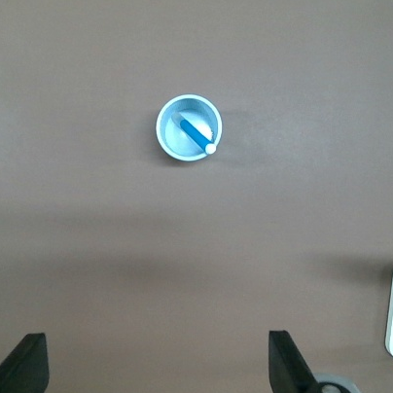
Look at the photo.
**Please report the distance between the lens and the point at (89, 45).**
601 mm

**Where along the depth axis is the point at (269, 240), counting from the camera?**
623 mm

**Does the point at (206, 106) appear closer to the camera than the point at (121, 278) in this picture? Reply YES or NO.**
YES

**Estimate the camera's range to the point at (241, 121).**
608 mm

